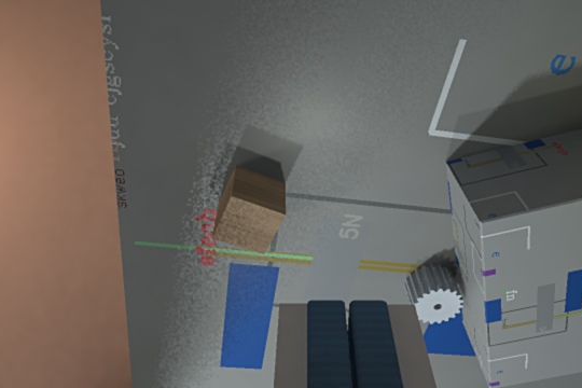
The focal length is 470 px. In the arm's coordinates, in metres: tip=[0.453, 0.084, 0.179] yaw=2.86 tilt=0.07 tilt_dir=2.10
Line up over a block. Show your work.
Block: at (250, 210)
Where the gripper would land: (311, 91)
Offset right in the image ≈ -0.032 m
Offset up in the image ≈ -0.050 m
Image right, in the arm's axes = (cos(yaw), sin(yaw)) = (cos(2.86), sin(2.86)) = (-0.961, 0.278)
Image up, in the arm's axes = (-sin(yaw), cos(yaw)) = (-0.278, -0.961)
Move = offset right × image right + offset up × image up = -0.032 × (-0.961, 0.278) + (-0.050) × (-0.278, -0.961) = (0.045, 0.039) m
New position = tip + move = (0.453, 0.084) + (0.045, 0.039) = (0.498, 0.123) m
Length of the move = √(0.045² + 0.039²) = 0.060 m
Lined up to begin with (within 0.02 m)? 0.060 ≥ 0.02, so no
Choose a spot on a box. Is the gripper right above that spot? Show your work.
Box: at (551, 253)
Where the gripper would land: (311, 91)
Offset right in the image ≈ 0.114 m
Offset up in the image ≈ -0.062 m
Image right, in the arm's axes = (cos(yaw), sin(yaw)) = (cos(2.86), sin(2.86)) = (-0.961, 0.278)
Image up, in the arm's axes = (-sin(yaw), cos(yaw)) = (-0.278, -0.961)
Move = offset right × image right + offset up × image up = 0.114 × (-0.961, 0.278) + (-0.062) × (-0.278, -0.961) = (-0.092, 0.091) m
New position = tip + move = (0.453, 0.084) + (-0.092, 0.091) = (0.361, 0.175) m
Length of the move = √((-0.092)² + 0.091²) = 0.129 m
Lined up (within 0.02 m)? 0.129 ≥ 0.02, so no
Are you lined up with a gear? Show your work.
Gear: at (433, 293)
Where the gripper would land: (311, 91)
Offset right in the image ≈ 0.075 m
Offset up in the image ≈ -0.122 m
Image right, in the arm's axes = (cos(yaw), sin(yaw)) = (cos(2.86), sin(2.86)) = (-0.961, 0.278)
Image up, in the arm's axes = (-sin(yaw), cos(yaw)) = (-0.278, -0.961)
Move = offset right × image right + offset up × image up = 0.075 × (-0.961, 0.278) + (-0.122) × (-0.278, -0.961) = (-0.038, 0.138) m
New position = tip + move = (0.453, 0.084) + (-0.038, 0.138) = (0.415, 0.222) m
Length of the move = √((-0.038)² + 0.138²) = 0.143 m
Lined up (within 0.02 m)? 0.143 ≥ 0.02, so no
